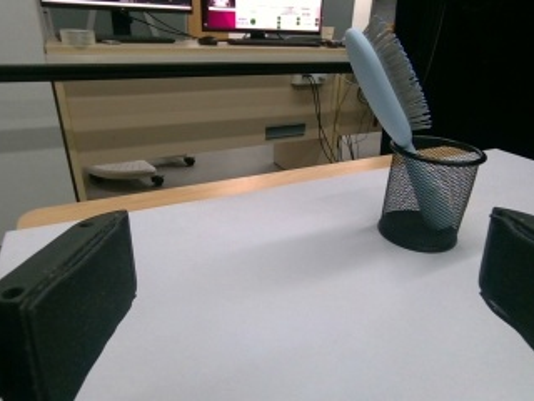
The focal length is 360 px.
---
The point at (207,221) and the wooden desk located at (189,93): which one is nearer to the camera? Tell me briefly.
That's the point at (207,221).
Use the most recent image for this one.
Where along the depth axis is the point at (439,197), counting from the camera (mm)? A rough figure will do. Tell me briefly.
340 millimetres from the camera.
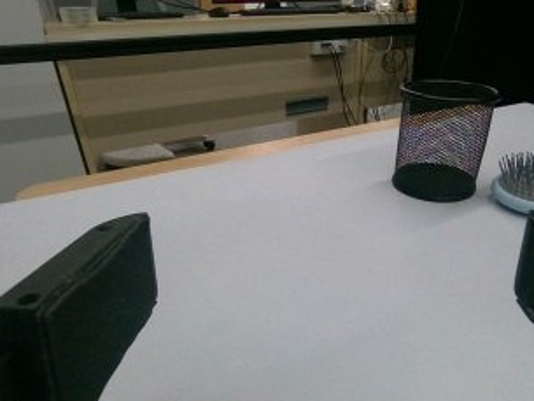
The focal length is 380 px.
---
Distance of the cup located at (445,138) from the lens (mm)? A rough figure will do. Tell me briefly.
The cup located at (445,138) sits about 325 millimetres away.
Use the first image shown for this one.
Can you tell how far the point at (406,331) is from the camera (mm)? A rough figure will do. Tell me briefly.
Close to 267 millimetres.
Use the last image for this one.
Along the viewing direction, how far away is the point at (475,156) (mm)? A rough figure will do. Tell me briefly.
Around 335 millimetres.
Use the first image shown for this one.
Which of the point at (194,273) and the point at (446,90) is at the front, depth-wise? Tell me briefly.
The point at (194,273), it seems.
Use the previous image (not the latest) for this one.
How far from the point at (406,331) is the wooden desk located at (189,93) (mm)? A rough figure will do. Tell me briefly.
~1318 millimetres
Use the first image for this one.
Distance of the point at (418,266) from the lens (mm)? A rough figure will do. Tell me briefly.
Somewhere near 343 millimetres.
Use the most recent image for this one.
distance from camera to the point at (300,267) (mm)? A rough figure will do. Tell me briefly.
Its depth is about 277 millimetres.
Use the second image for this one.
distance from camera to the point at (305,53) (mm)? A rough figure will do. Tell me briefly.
The depth is 1542 millimetres.
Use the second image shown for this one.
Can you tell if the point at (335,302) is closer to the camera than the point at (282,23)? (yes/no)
Yes
